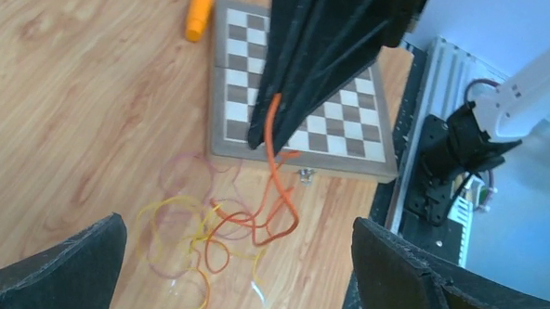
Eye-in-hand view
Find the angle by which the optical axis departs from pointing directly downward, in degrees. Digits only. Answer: 34
